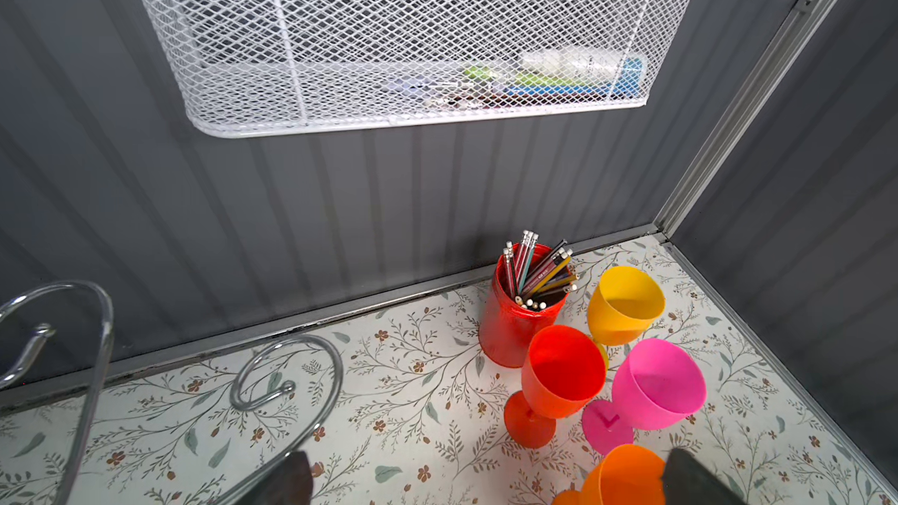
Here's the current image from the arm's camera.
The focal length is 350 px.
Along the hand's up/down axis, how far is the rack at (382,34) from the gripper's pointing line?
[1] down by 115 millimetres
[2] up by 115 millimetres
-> 2
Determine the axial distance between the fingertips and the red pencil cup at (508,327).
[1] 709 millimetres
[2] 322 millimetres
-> 2
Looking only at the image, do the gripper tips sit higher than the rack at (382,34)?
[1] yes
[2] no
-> 2
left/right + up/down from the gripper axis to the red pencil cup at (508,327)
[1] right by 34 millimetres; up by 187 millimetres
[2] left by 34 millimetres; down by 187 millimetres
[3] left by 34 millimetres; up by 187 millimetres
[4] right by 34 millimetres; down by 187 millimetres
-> 4
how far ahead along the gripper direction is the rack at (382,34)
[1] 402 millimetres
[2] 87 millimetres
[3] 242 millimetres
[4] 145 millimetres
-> 3
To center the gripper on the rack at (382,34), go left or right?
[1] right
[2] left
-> 2
